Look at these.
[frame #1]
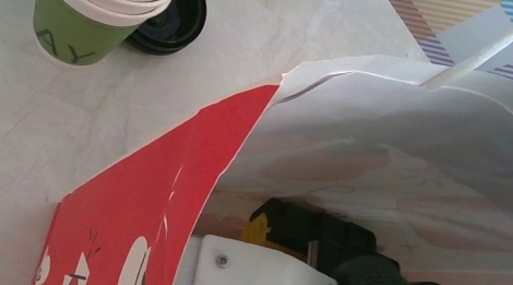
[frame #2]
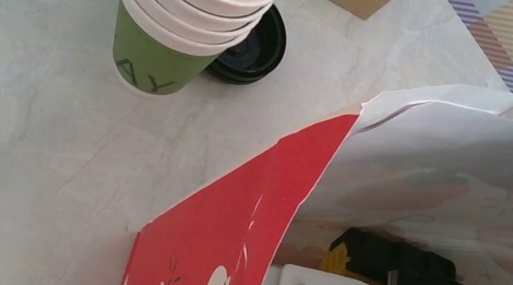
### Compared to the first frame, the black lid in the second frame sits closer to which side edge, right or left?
Right.

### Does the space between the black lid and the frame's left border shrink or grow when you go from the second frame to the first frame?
Shrink.

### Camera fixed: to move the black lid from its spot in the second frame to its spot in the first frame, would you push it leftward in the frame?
Yes.

